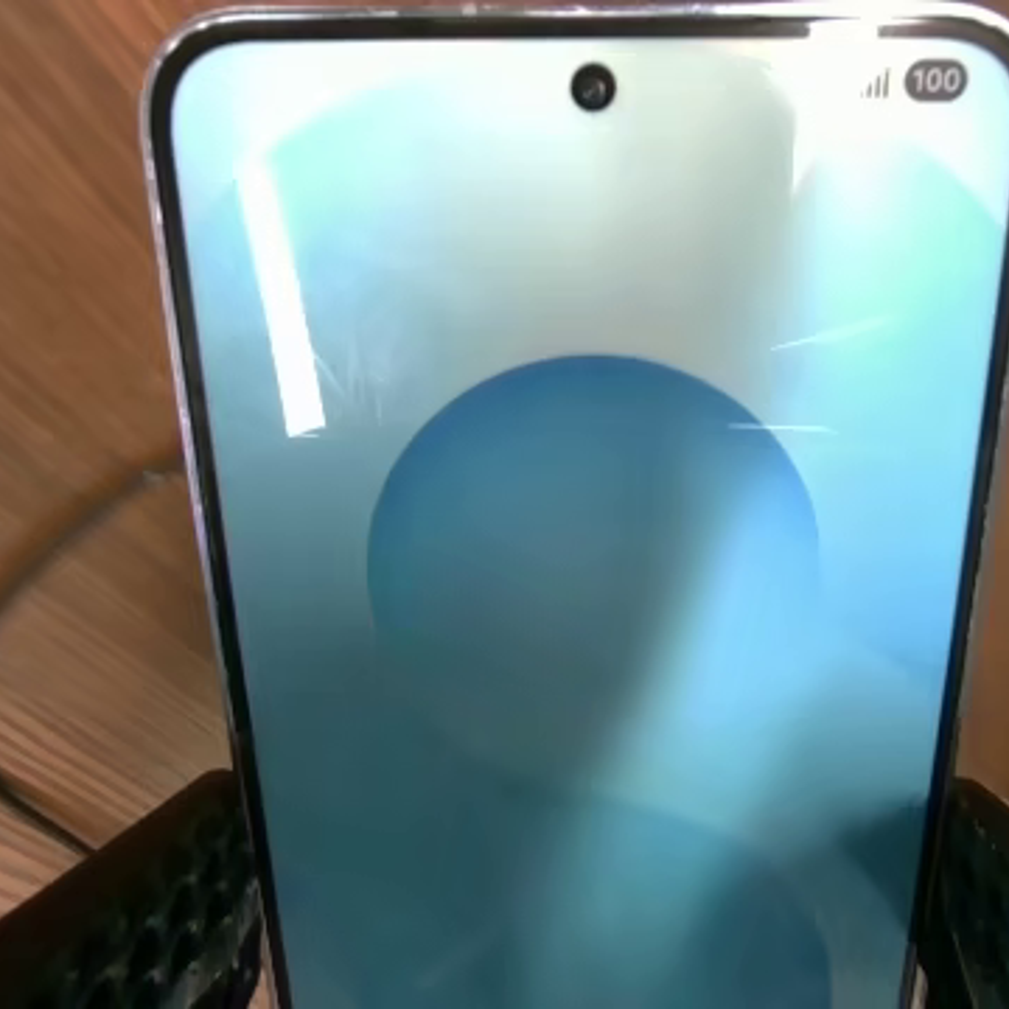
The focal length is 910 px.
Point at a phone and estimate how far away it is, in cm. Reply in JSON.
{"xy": [595, 253], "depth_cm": 7.2}
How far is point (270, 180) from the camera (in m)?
0.071
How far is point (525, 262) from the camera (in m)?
0.072
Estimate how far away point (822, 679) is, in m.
0.083
